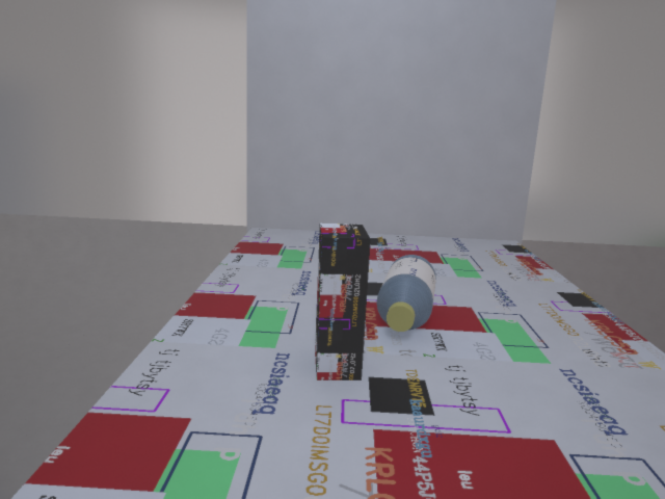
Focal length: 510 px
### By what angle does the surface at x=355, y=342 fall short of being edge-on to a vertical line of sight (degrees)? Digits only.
0

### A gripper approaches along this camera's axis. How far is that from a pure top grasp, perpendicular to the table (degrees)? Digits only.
75

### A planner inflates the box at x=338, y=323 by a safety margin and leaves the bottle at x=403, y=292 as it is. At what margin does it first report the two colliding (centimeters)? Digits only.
4.2

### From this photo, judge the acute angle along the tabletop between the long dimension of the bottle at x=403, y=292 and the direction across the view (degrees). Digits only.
77

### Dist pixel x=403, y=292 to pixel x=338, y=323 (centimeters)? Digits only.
13.2

